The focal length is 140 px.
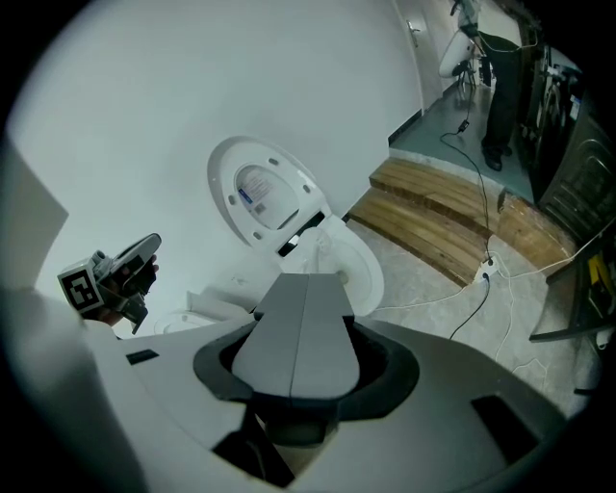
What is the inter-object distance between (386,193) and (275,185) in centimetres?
100.8

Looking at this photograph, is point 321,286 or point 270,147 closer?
point 321,286

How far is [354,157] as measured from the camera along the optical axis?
3.218 ft

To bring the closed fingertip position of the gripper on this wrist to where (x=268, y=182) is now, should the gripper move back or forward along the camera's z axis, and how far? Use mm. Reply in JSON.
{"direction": "forward", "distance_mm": 518}

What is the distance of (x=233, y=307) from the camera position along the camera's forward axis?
85.7cm

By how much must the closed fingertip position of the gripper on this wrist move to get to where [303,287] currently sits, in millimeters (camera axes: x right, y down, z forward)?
(3, -18, 8)

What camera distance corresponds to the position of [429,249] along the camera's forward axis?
78.8 cm

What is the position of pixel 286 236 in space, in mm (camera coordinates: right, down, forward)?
(-105, -38, 687)

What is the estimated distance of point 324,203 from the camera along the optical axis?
28.02 inches

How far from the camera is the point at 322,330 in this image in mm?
80

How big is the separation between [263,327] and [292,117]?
0.88 m

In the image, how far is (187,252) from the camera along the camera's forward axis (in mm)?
645

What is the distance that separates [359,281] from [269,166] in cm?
71.5

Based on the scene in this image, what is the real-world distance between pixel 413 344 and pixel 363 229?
4.010 ft

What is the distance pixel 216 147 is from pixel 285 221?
0.45 m

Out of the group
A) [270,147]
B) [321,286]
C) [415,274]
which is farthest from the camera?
[415,274]

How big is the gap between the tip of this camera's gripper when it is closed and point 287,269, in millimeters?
679

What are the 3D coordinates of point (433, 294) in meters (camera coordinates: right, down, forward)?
(0.791, 0.315, 0.729)

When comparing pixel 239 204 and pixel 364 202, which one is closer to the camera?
pixel 239 204

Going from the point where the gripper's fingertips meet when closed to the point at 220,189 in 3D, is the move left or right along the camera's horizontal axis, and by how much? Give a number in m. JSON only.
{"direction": "left", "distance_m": 0.349}

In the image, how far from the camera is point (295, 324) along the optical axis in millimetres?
84

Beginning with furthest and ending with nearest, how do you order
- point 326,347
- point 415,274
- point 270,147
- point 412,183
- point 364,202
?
point 364,202
point 412,183
point 415,274
point 270,147
point 326,347

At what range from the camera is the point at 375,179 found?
1160 mm

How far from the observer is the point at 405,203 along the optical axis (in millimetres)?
1030

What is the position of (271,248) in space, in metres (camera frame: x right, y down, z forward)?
(-0.172, 0.022, 0.676)

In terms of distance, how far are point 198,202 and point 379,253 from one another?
117.2 cm
